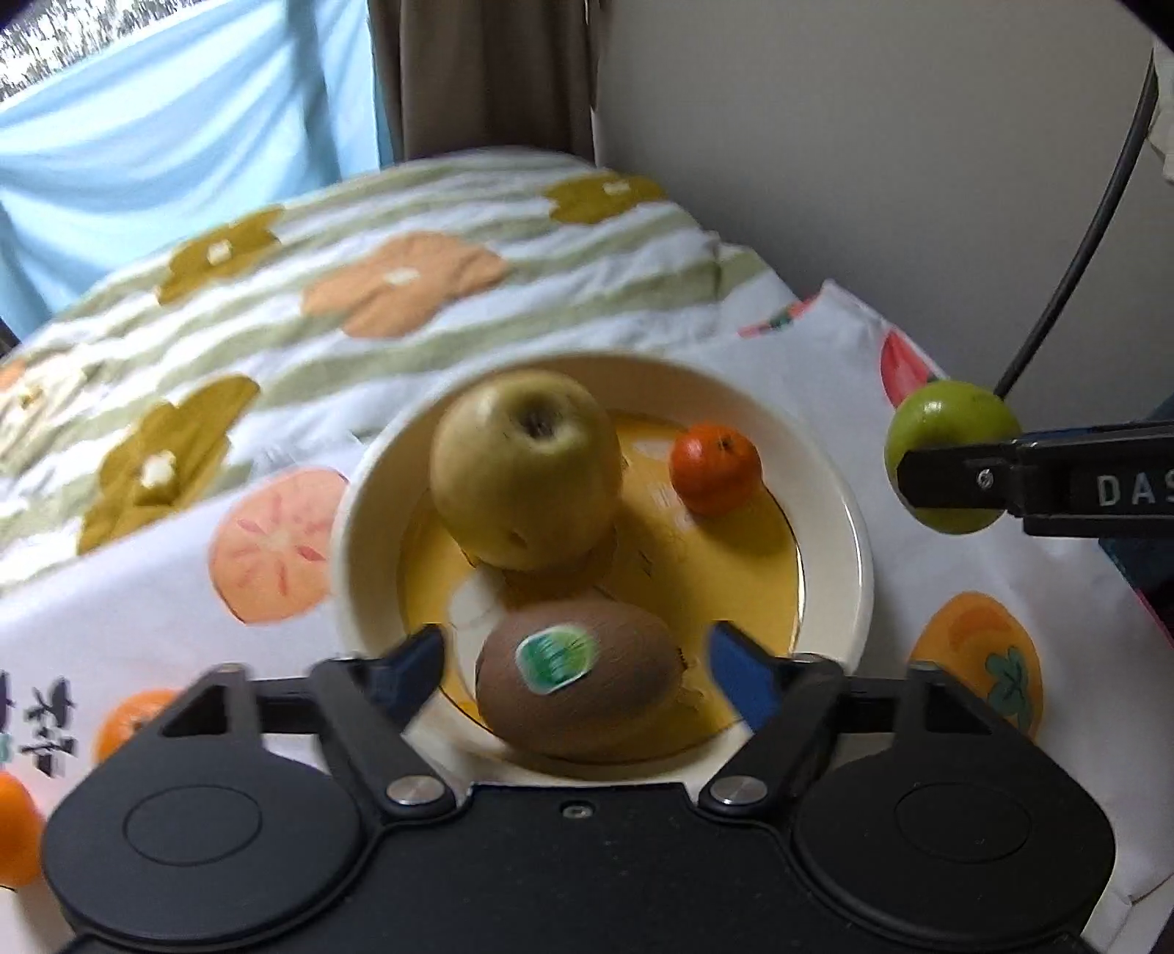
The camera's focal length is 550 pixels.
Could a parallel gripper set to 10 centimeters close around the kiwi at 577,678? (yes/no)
yes
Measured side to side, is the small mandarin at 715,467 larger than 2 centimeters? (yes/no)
yes
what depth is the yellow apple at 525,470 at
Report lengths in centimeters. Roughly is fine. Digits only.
17
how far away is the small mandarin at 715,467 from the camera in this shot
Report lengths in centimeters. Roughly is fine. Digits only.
21
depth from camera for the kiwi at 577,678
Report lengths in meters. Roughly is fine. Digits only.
0.15
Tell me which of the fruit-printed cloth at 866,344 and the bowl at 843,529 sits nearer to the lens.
bowl
